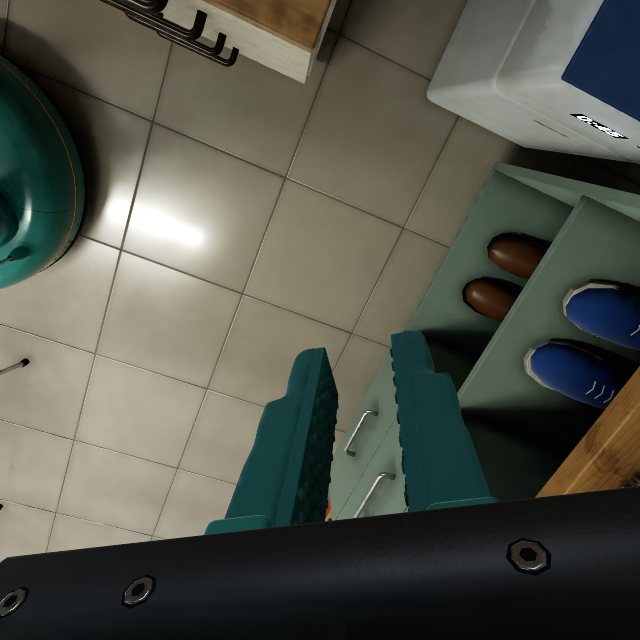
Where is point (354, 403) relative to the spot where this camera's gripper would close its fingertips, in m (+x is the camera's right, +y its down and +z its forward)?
(0.094, 0.247, 1.263)

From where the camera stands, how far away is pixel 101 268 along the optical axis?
1199 mm

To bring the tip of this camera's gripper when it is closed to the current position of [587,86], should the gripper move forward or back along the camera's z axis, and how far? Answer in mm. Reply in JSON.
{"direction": "forward", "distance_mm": 349}

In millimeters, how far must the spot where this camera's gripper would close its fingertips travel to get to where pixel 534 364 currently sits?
765

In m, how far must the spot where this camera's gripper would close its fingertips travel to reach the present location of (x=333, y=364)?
1.21

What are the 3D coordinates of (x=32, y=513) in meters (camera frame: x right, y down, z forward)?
(-0.985, 0.663, 1.543)

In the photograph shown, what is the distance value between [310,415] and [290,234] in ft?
3.62

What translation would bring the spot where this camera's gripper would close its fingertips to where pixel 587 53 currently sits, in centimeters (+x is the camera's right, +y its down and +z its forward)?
(27.4, -30.3, 33.5)

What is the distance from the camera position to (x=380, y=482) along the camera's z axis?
99.4 cm

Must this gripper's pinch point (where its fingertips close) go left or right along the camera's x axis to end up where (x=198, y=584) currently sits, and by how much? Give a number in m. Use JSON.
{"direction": "left", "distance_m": 0.031}

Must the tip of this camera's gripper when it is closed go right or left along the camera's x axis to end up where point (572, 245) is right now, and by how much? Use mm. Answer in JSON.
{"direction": "right", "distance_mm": 407}

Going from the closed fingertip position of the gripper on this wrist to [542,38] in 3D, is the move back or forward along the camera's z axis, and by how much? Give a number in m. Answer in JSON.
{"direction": "forward", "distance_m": 0.423}

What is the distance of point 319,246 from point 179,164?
401mm

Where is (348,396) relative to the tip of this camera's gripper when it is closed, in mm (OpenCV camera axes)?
(74, 223, 1251)

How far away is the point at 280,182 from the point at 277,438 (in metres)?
1.09

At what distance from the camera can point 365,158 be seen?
111.4cm

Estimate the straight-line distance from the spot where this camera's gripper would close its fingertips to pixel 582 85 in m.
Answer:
0.52

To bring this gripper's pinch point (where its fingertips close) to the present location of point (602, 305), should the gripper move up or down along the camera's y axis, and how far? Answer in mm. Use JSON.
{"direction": "up", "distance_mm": 40}

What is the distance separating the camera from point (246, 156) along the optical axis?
3.607 ft

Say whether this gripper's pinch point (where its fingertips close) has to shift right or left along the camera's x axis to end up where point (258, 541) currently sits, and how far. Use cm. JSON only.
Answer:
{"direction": "left", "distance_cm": 2.3}
